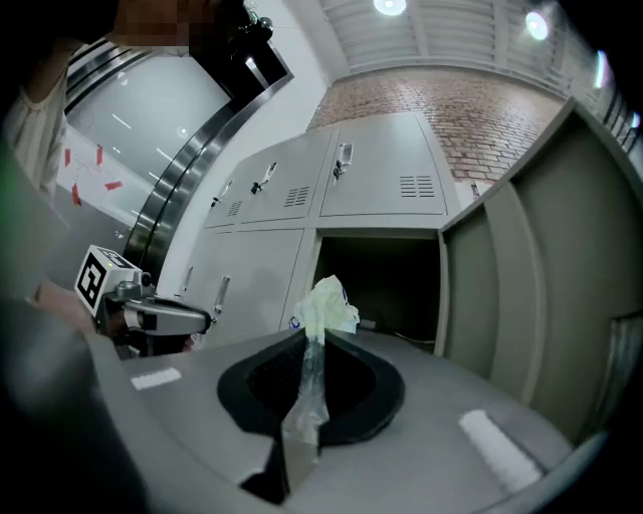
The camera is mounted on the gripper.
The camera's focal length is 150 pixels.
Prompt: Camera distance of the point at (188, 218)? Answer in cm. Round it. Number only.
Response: 55

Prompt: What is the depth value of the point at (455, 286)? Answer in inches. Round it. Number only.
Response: 7

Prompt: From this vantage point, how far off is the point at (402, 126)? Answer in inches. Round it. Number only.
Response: 14

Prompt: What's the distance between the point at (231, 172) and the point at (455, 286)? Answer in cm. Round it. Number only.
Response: 100

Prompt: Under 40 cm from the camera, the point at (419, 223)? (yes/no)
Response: yes

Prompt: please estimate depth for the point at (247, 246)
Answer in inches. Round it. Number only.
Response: 16

